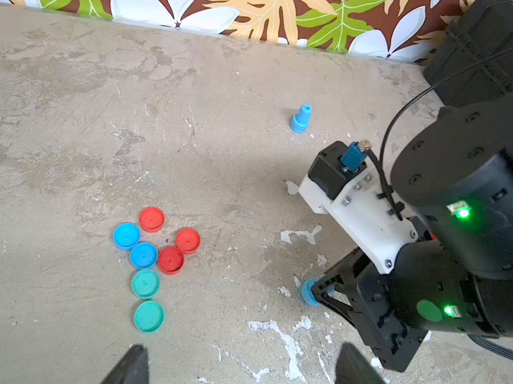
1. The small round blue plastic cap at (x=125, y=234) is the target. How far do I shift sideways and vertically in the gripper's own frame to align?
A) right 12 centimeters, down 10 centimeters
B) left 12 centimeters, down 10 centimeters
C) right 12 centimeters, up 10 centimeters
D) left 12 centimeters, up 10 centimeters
B)
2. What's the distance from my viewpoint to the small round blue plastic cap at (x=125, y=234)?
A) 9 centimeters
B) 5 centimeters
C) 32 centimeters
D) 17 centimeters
C)
